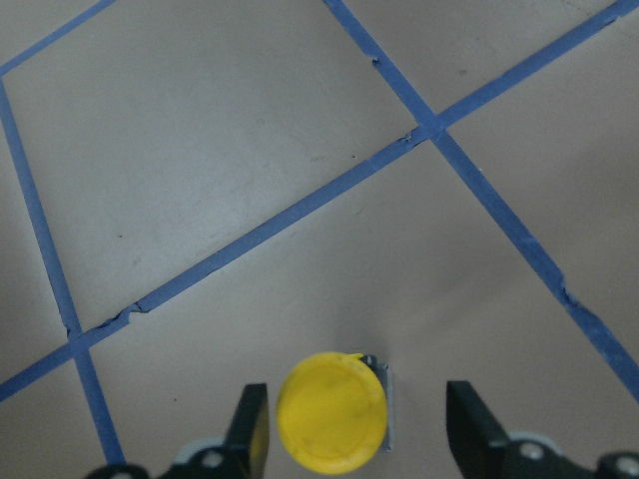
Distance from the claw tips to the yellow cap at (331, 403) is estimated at 1.1cm.
